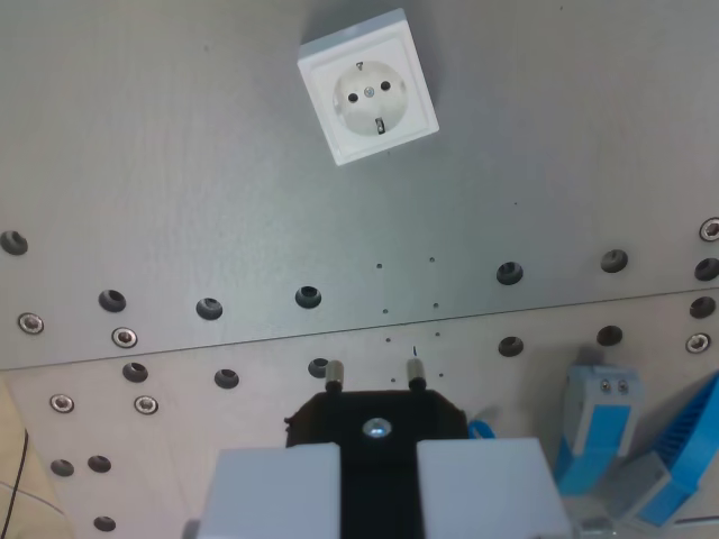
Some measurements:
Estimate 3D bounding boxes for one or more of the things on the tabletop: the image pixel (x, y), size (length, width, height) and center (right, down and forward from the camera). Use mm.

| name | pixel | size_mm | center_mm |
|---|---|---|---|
| white power socket | [365, 83] | [63, 60, 52] | [5, -105, 386] |
| blue and gray device | [602, 403] | [118, 43, 43] | [171, 120, 508] |

